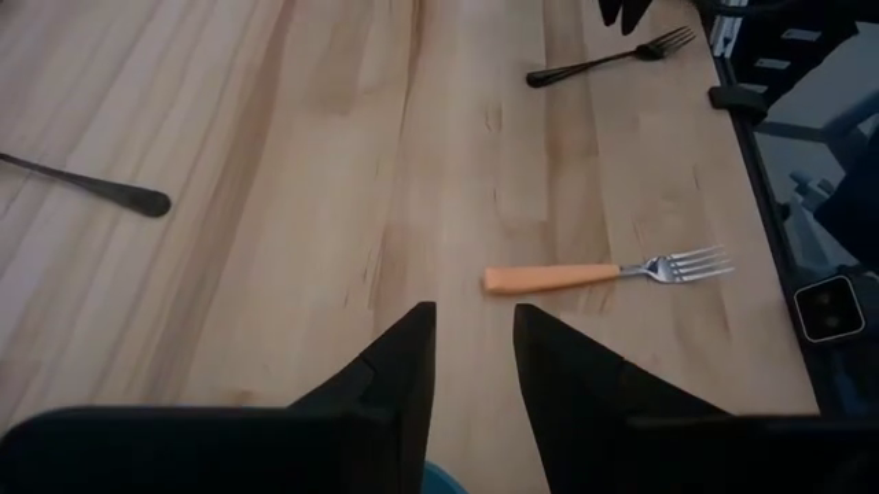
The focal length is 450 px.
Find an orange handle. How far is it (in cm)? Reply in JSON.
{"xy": [508, 280], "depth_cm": 33.8}
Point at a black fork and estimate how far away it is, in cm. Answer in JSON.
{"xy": [657, 48], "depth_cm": 48.8}
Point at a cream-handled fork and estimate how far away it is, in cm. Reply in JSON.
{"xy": [688, 266], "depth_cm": 36.8}
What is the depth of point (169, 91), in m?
0.389
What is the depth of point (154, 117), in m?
0.374
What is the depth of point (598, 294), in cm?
34.7
